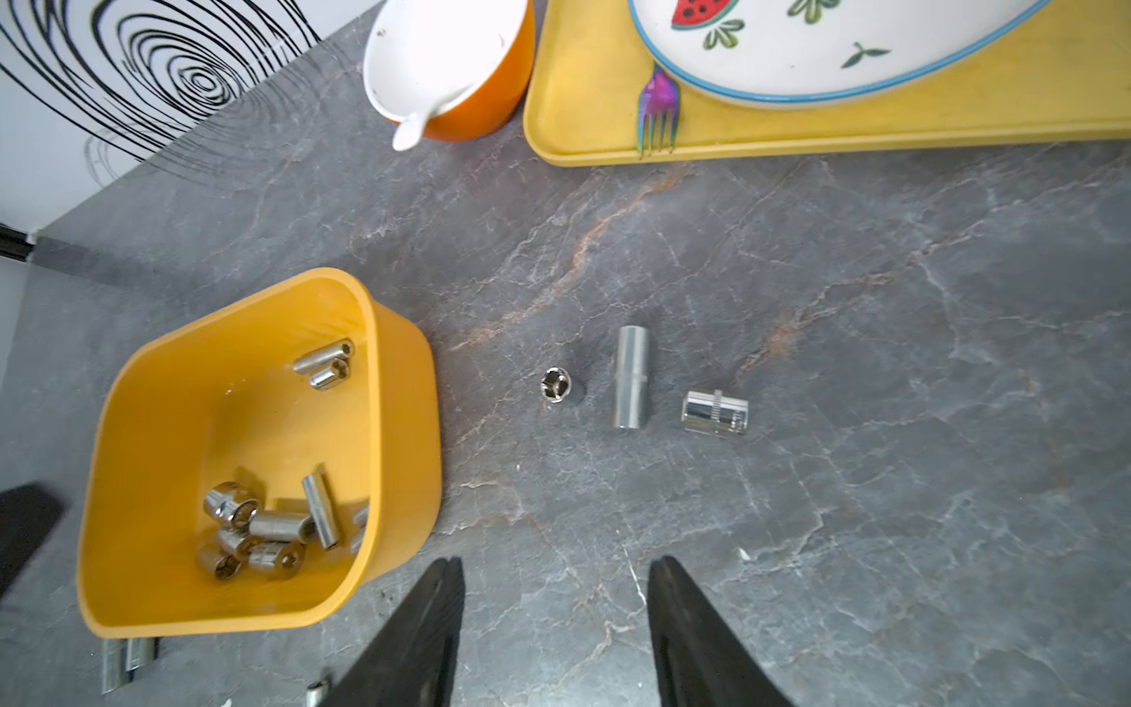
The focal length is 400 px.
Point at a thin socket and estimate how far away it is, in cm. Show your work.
Pixel: (630, 369)
Opposite edges: (628, 428), (633, 326)
Size in the image = √((633 - 628)² + (428 - 326)²) = 102 px
Actual size ≈ 4.7 cm
Depth = focal length × actual size / size in the image = 400 × 4.7 / 102 = 18.4 cm
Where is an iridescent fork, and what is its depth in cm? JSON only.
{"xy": [661, 92], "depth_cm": 22.9}
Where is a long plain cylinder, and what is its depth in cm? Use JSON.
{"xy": [273, 524], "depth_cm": 25.6}
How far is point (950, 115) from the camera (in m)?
0.174
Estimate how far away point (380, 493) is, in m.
0.173
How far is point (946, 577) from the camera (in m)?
0.149
